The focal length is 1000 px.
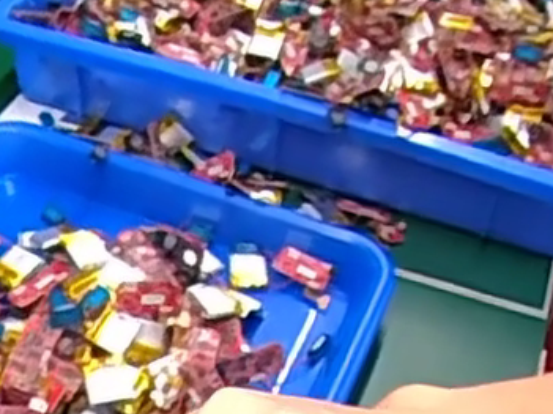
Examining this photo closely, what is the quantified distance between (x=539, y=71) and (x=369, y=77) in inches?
3.85

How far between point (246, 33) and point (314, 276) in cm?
17.1

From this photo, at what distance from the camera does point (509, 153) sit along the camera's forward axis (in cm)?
51.7

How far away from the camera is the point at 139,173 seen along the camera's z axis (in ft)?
1.764

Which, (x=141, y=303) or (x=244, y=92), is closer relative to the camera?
(x=141, y=303)

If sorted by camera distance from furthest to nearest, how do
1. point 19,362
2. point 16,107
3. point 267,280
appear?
point 16,107
point 267,280
point 19,362

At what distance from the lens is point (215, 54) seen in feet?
1.974

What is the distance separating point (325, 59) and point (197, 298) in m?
0.169

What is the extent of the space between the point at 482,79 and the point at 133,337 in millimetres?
239

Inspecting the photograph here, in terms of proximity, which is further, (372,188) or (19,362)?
(372,188)

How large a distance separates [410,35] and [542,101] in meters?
0.080

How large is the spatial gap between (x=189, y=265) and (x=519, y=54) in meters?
0.222

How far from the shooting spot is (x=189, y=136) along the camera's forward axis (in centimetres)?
57.3

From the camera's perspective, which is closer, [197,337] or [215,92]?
[197,337]

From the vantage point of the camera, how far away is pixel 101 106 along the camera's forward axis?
1.937 feet

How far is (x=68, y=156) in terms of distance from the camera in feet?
1.784

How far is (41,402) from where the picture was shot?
41.9 centimetres

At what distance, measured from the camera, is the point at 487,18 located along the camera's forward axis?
1.841ft

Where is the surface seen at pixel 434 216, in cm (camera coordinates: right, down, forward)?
(8.7, 0.5, 55.0)

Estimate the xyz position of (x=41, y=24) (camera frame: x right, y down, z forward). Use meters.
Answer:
(-0.135, -0.105, 0.564)

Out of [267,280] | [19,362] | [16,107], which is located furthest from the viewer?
[16,107]

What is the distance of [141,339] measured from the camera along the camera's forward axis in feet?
1.477

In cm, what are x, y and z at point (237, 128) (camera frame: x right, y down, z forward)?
(-2.3, -4.5, 57.1)
